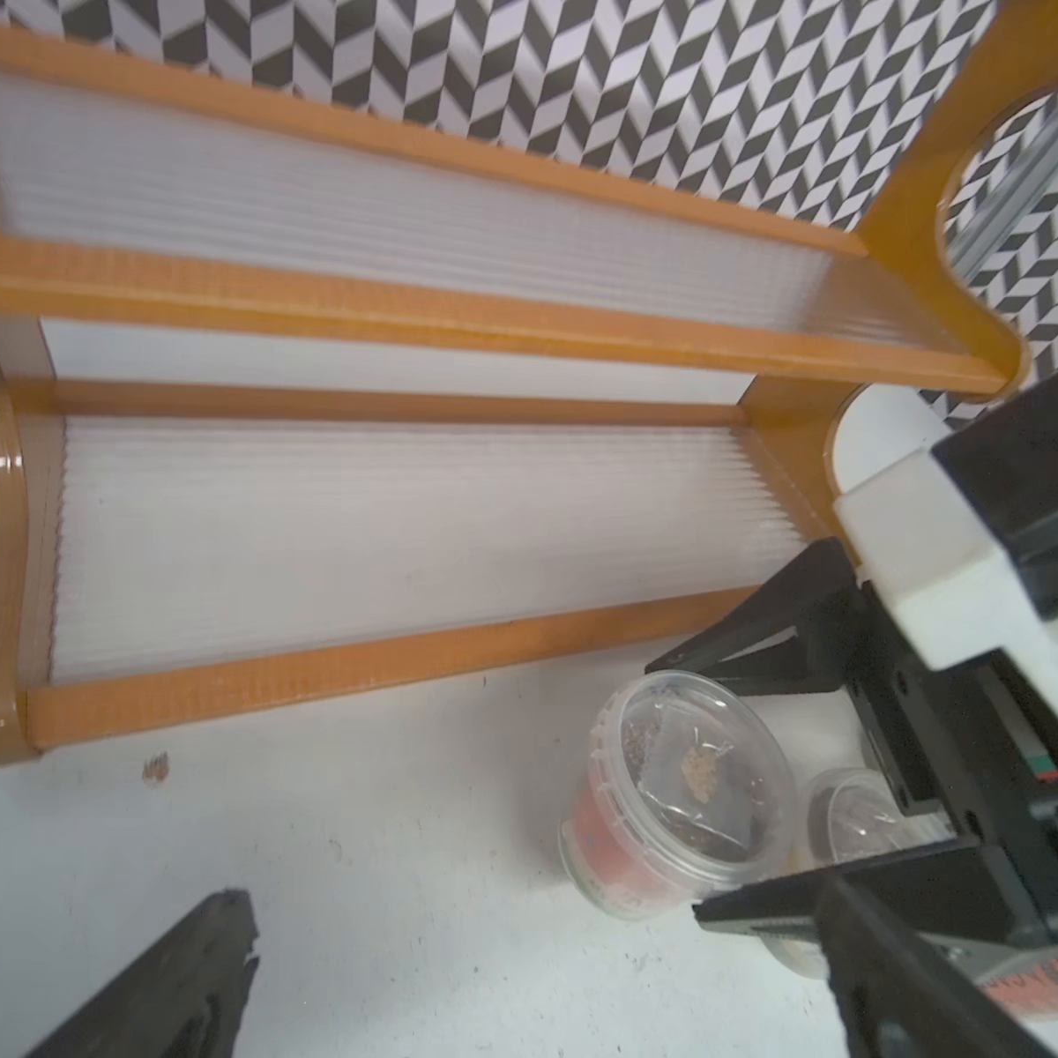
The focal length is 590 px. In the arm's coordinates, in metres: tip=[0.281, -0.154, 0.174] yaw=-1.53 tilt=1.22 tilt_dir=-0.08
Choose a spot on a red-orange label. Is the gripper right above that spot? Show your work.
Red-orange label: at (605, 845)
Where the gripper would land: (366, 1027)
Gap right in the picture ≈ 0.064 m
Gap up in the picture ≈ 0.041 m
Picture right, in the arm's axes = (cos(yaw), sin(yaw)) = (cos(-1.53), sin(-1.53)) = (0.041, -0.999)
Picture up, in the arm's axes = (-sin(yaw), cos(yaw)) = (0.999, 0.041)
Move = gap right × picture right + gap up × picture up = 0.064 × (0.041, -0.999) + 0.041 × (0.999, 0.041) = (0.044, -0.062) m
New position = tip + move = (0.281, -0.154) + (0.044, -0.062) = (0.325, -0.216) m
Distance to move = √(0.044² + (-0.062)²) = 0.076 m
Lined up (within 0.02 m)? 0.076 ≥ 0.02, so no
